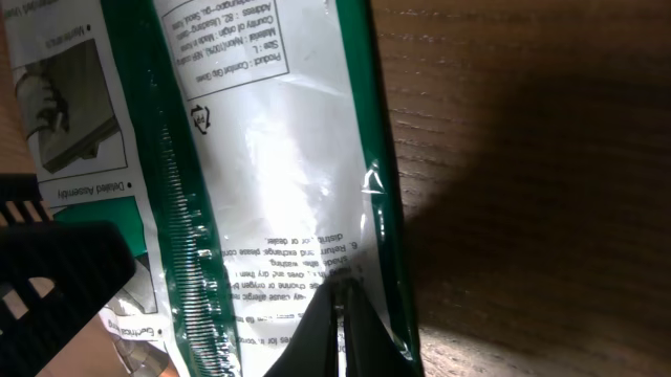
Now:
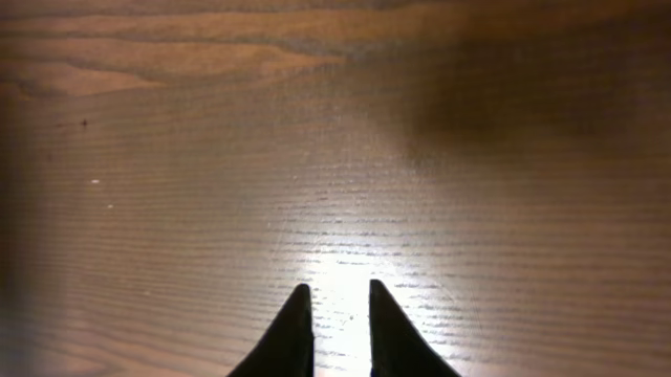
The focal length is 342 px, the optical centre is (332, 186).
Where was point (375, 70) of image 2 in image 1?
out of view
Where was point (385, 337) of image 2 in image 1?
on the gripper
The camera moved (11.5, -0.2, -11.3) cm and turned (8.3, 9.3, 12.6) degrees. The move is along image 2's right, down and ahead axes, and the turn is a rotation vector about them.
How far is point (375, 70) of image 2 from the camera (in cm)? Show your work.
Match in image 1: out of view, so can't triangulate
Depth by eye ≈ 15.4 cm
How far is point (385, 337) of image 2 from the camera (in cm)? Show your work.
Match in image 1: it moves with the camera, so can't triangulate
Depth by eye ≈ 6.3 cm
